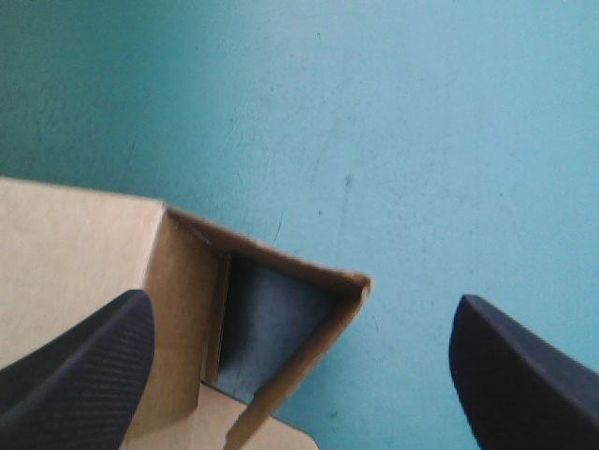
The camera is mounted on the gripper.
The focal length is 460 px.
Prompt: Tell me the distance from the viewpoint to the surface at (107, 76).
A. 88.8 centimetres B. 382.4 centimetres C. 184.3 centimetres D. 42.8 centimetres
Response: D. 42.8 centimetres

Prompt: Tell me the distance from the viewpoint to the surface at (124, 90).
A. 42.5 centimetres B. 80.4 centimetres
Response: A. 42.5 centimetres

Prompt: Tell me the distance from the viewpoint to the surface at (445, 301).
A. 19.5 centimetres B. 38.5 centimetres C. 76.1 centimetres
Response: B. 38.5 centimetres

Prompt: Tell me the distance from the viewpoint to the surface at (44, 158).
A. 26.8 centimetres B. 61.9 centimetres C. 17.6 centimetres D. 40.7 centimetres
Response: D. 40.7 centimetres

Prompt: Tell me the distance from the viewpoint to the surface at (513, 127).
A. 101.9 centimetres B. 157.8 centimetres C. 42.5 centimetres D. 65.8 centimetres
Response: C. 42.5 centimetres

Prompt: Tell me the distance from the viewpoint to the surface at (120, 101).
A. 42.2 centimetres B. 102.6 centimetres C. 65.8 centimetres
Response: A. 42.2 centimetres

